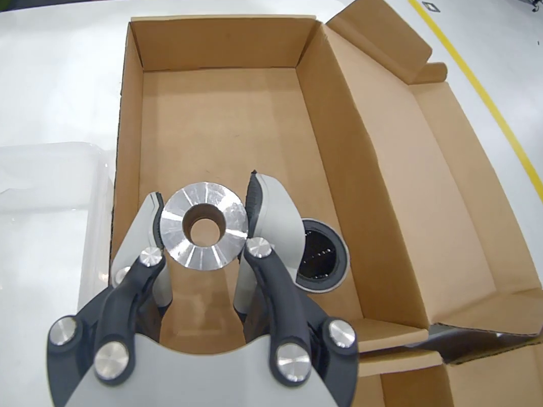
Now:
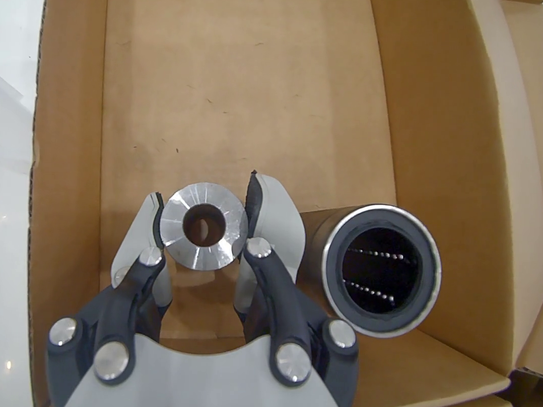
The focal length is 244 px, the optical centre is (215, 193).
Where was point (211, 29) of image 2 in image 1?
[206, 129]
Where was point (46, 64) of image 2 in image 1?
[119, 155]
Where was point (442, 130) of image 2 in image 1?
[353, 176]
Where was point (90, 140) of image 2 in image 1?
[133, 197]
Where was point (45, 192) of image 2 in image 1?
[116, 222]
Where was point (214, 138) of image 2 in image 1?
hidden
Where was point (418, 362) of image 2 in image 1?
[364, 330]
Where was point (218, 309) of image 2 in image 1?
[220, 312]
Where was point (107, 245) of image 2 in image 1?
hidden
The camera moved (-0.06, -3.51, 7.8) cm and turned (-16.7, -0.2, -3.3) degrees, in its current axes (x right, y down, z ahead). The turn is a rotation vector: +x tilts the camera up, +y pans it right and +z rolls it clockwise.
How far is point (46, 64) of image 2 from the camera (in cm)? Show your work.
Same point in image 1: (119, 155)
Lens distortion: too large to triangulate
Estimated depth ≈ 10.3 cm
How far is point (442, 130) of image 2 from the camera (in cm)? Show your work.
Same point in image 1: (353, 176)
Lens distortion: too large to triangulate
Estimated depth ≈ 13.4 cm
